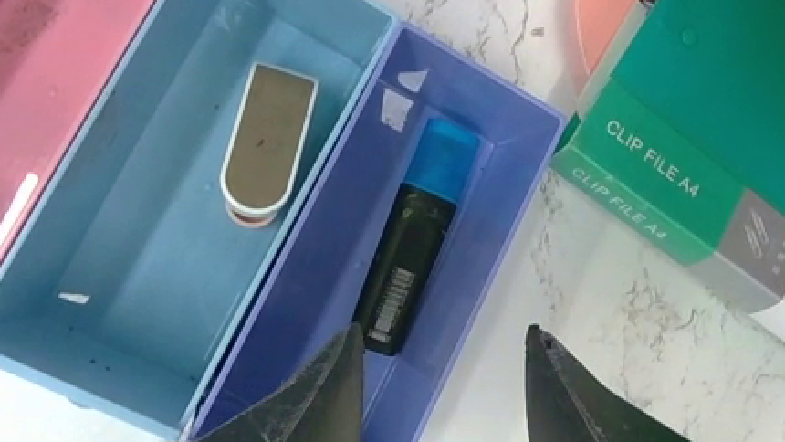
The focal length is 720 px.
Input: Which is closer to the hand's fingertips, the light blue bin seen at (117, 300) or the blue-capped black marker seen at (429, 192)?
Output: blue-capped black marker
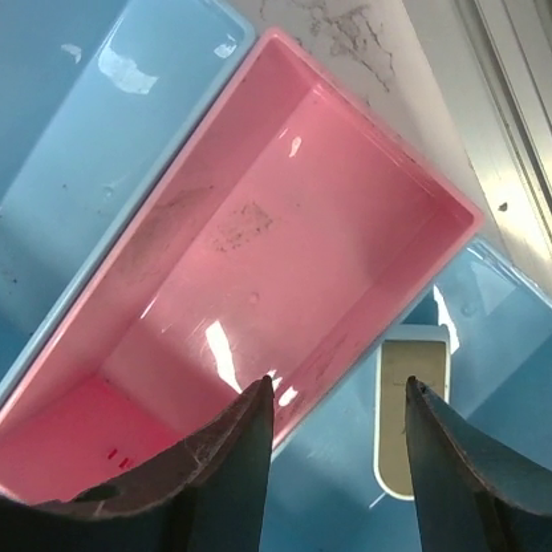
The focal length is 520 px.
Input: Which is closer to the hand's fingertips, the pink bin seen at (292, 228) or the light blue bin seen at (60, 105)?
Output: pink bin
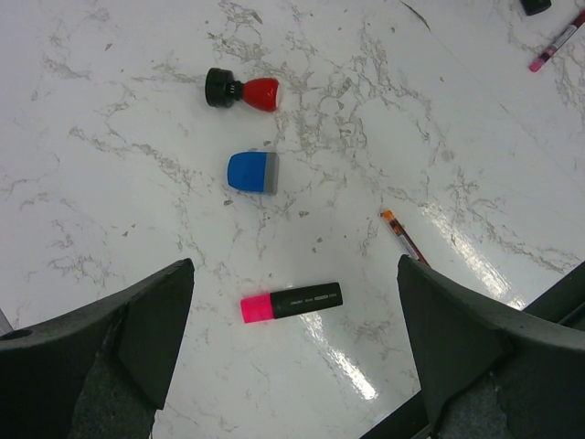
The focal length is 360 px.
Input: Which is closer to the hand's fingertips, the pink-capped marker seen at (547, 57) or the pink cap seen at (257, 308)?
Output: pink cap
